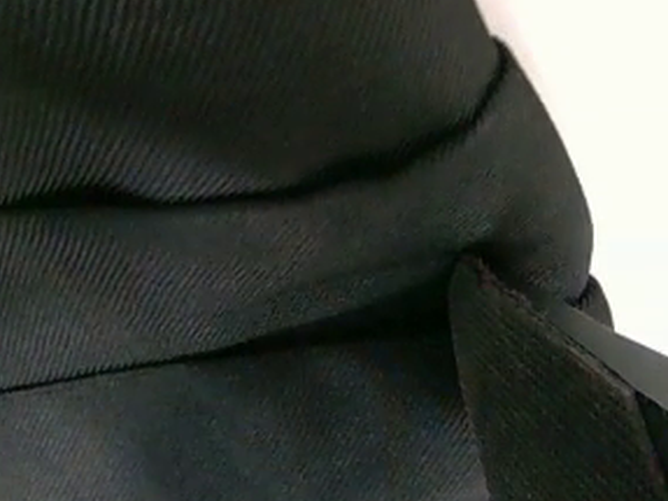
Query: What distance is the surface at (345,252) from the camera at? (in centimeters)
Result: 13.4 centimetres
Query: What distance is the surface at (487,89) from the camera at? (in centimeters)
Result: 12.3 centimetres
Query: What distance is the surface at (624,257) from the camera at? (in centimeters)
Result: 16.1 centimetres
